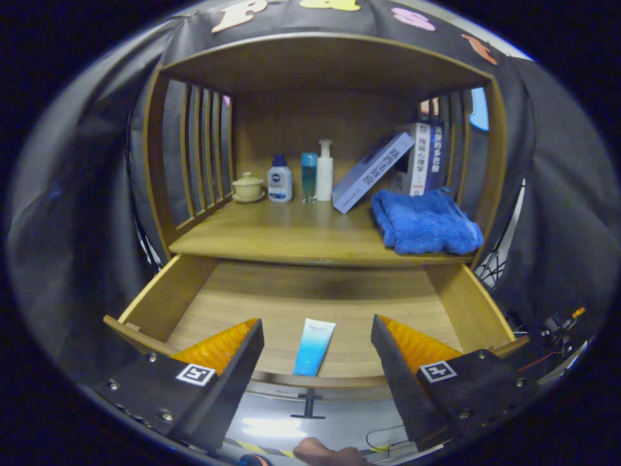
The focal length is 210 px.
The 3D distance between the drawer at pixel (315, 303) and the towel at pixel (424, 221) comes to 24.7 cm.
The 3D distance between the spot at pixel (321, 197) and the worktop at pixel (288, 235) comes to 23.0 cm.
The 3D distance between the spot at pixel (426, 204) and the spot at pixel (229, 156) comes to 52.4 cm.
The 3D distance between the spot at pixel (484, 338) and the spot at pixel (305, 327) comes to 28.4 cm.
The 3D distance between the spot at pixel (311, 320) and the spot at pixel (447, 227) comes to 27.4 cm.
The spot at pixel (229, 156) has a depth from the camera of 54.3 cm.
